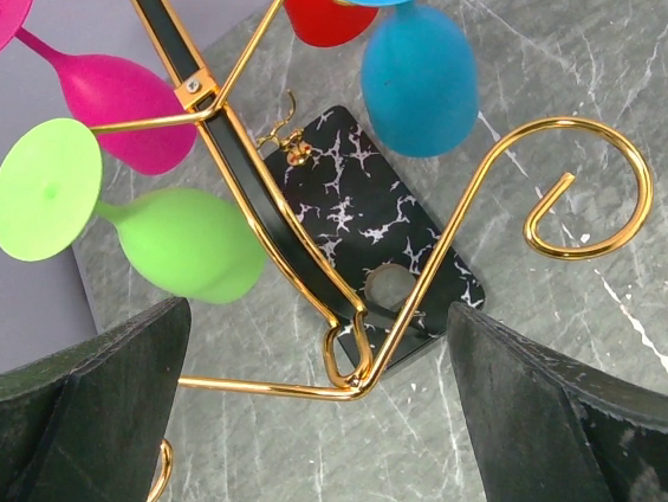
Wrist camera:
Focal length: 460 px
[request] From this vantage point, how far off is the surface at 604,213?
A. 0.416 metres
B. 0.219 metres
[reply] A
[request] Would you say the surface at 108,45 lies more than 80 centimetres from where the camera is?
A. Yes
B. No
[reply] B
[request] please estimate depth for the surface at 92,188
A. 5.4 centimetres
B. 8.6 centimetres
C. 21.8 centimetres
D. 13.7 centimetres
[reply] C
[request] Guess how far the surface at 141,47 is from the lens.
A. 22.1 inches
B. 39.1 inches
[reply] A
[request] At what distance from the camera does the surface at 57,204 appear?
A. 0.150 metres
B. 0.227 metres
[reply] B
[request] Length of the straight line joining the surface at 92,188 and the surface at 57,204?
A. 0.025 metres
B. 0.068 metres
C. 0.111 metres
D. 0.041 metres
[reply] A
